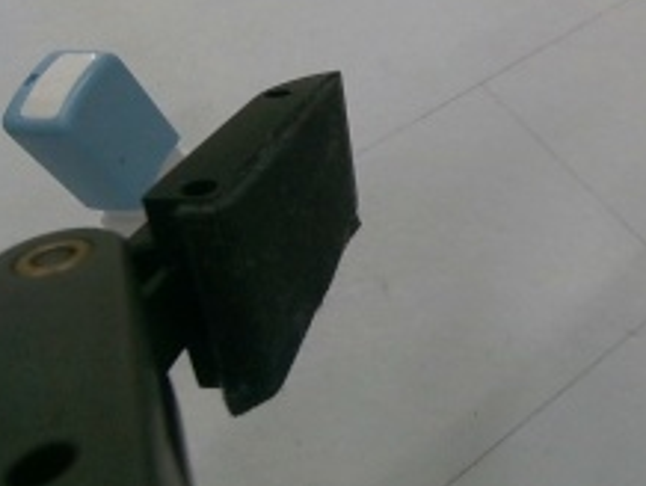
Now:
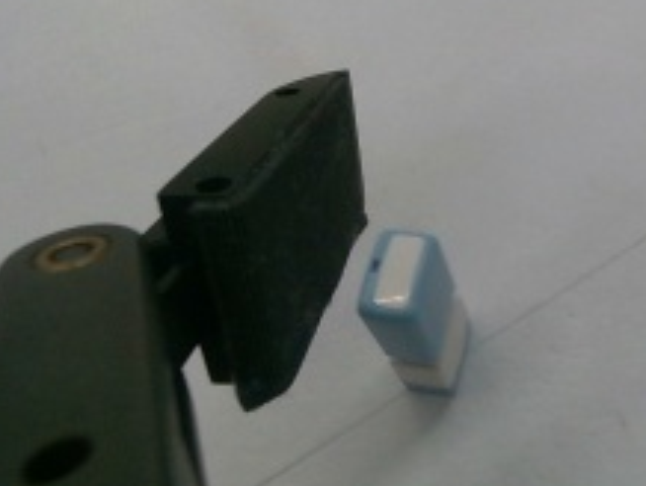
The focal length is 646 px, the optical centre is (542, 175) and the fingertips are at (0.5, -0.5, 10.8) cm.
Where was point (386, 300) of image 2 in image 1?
[33, 112]
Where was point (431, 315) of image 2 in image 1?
[100, 136]
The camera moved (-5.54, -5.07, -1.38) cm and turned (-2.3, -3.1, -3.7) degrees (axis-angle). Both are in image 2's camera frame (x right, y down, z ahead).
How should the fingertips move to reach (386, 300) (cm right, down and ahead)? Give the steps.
Same point in image 1: (33, 112)
Lens distortion: small
With the camera's turn undone = (33, 112) rotated by (2.3, 3.1, 3.7) degrees = (90, 58)
Shift in x = 90 - 386 = -296 px
Pixels from centre = 90 - 542 = -452 px
Depth = (focal length * move right - pixels from centre * move ahead) / shift = (646 * (-5.54) - (-452) * (-1.38)) / (-296) = (-3578.84 - 623.76) / (-296) = -4202.6 / (-296) = 14.2 cm
Right of the camera = (x - centre x) * depth / focal length = (386 - 542) * 14.2 / 646 = -3.4 cm
Down from the camera = (y - centre y) * depth / focal length = (300 - 175) * 14.2 / 646 = 2.7 cm
From the fingertips = (right, down, depth) - fingertips = (-3.4, 2.7, 14.2) - (0.5, -0.5, 10.8) = (-3.9, 3.2, 3.4) cm
Would the fingertips close on that exact spot? no
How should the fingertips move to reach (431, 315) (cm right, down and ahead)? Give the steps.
Same point in image 1: (100, 136)
Lens distortion: small
With the camera's turn undone = (100, 136) rotated by (2.3, 3.1, 3.7) degrees = (152, 85)
Shift in x = 152 - 431 = -279 px
Pixels from centre = 152 - 542 = -390 px
Depth = (focal length * move right - pixels from centre * move ahead) / shift = (646 * (-5.54) - (-390) * (-1.38)) / (-279) = (-3578.84 - 538.2) / (-279) = -4117.04 / (-279) = 14.8 cm
Right of the camera = (x - centre x) * depth / focal length = (431 - 542) * 14.8 / 646 = -2.5 cm
Down from the camera = (y - centre y) * depth / focal length = (315 - 175) * 14.8 / 646 = 3.2 cm
From the fingertips = (right, down, depth) - fingertips = (-2.5, 3.2, 14.8) - (0.5, -0.5, 10.8) = (-3.0, 3.7, 4.0) cm
Would the fingertips close on that exact spot? no
